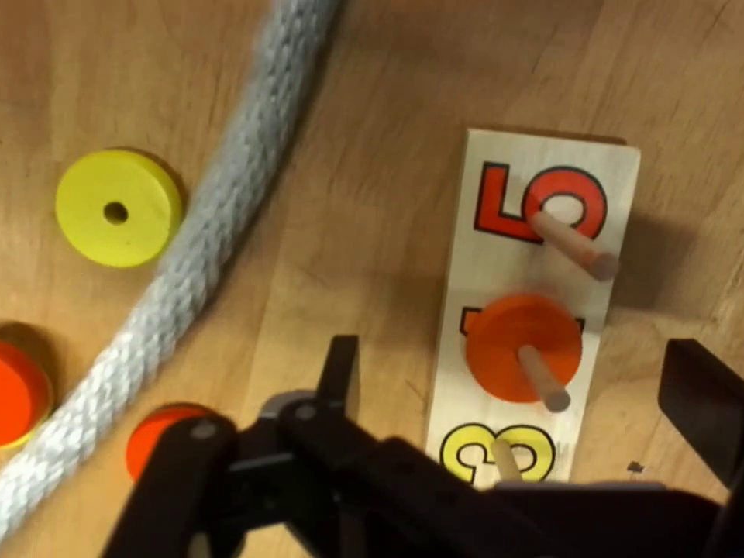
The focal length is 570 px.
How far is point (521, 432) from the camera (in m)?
0.200
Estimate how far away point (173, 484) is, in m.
0.093
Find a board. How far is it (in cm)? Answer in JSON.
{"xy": [567, 175], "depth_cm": 17.4}
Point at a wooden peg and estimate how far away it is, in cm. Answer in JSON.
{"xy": [598, 262], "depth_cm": 12.9}
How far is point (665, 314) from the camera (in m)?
0.201
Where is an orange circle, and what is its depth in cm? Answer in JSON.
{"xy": [522, 320], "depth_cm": 17.9}
